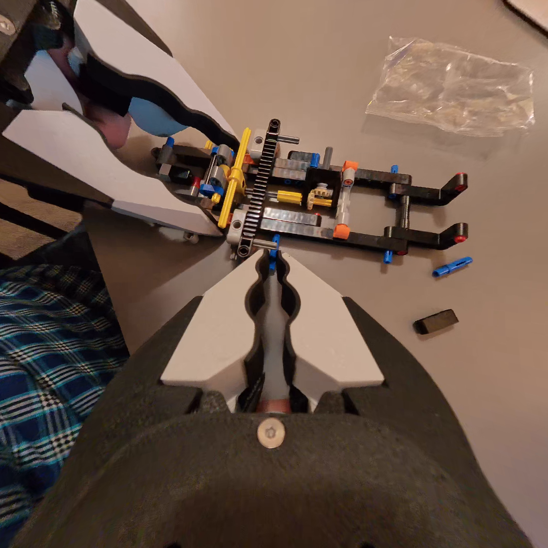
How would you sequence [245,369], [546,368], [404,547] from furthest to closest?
[546,368], [245,369], [404,547]

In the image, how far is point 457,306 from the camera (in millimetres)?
143

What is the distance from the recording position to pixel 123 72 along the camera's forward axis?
11.3 cm

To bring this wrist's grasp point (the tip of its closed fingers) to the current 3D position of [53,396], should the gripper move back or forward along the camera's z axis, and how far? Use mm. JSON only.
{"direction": "back", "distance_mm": 32}

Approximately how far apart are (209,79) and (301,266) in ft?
0.64

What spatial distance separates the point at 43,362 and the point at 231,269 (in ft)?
0.38

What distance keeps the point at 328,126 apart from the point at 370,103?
32 millimetres

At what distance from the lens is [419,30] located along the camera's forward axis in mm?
197

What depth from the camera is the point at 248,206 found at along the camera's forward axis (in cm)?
14.7

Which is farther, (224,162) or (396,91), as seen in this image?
(396,91)

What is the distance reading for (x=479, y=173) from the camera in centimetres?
16.3

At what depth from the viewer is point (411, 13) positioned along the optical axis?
0.663ft

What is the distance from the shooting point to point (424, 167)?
0.17m

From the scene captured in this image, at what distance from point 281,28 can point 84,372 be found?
31.4 cm

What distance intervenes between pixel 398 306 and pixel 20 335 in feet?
0.75

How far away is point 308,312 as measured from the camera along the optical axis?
8.6cm

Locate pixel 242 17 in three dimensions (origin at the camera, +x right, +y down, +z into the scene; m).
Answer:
(-0.029, -0.236, 0.212)

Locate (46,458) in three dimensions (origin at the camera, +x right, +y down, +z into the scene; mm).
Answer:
(-103, 84, 104)

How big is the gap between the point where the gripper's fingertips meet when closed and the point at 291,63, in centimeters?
17.1

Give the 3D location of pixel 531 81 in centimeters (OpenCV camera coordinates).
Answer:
(19.8, -14.8, 17.7)

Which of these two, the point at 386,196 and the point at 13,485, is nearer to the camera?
the point at 13,485

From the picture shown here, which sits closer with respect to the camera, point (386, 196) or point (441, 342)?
point (441, 342)

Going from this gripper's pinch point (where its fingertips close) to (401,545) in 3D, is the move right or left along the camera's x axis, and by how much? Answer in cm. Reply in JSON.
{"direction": "right", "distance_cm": 2.0}

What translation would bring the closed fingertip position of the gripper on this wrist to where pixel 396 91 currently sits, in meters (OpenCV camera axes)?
(0.096, -0.130, 0.029)

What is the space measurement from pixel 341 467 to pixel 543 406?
164 millimetres

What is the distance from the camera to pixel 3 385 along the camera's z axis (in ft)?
0.36

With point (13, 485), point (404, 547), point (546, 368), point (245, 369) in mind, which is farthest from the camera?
point (546, 368)
